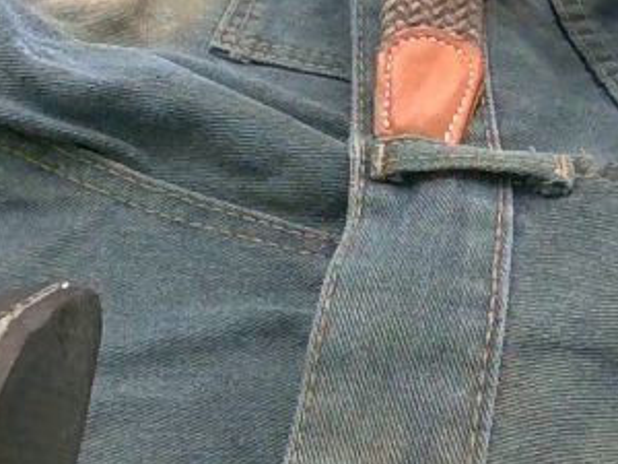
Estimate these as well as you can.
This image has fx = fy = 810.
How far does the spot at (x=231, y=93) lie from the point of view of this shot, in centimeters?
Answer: 21
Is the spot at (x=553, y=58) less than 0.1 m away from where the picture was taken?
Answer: no
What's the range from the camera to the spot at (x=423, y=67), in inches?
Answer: 9
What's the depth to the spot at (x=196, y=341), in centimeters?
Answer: 19
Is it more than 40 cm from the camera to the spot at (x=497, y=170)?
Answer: no
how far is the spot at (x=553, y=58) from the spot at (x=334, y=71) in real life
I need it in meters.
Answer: 0.07
